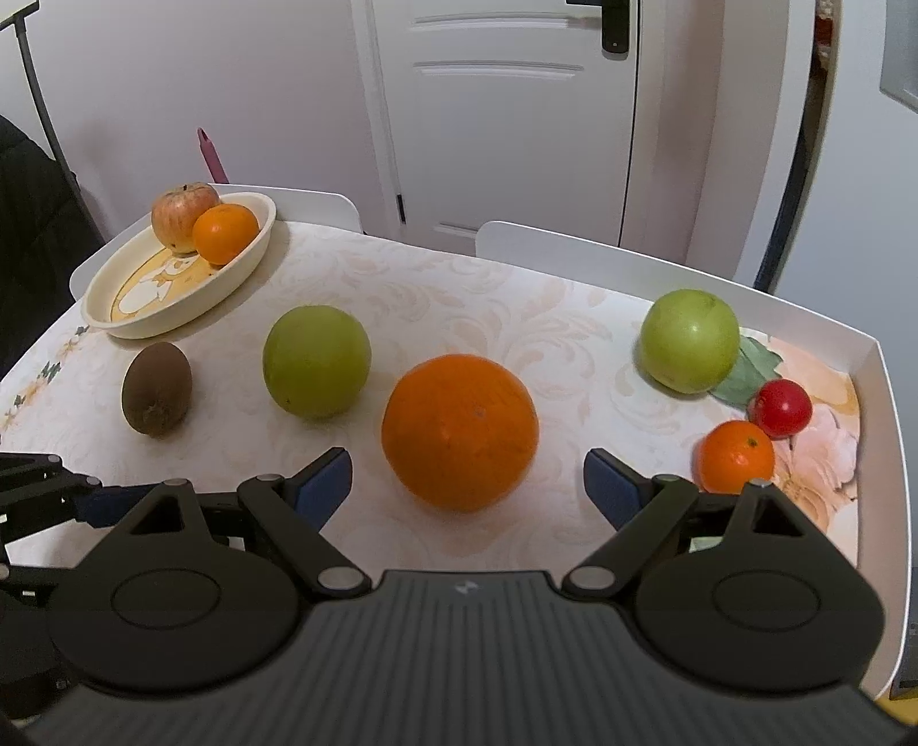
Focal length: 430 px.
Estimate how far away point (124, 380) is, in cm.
19.6
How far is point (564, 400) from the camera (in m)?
0.208
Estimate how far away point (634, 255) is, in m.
0.228
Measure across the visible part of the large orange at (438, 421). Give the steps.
Real span ≈ 5.3 cm
Endpoints: (390, 397), (528, 466)
Span in the image = √((528 - 390)² + (466 - 397)²) = 154 px
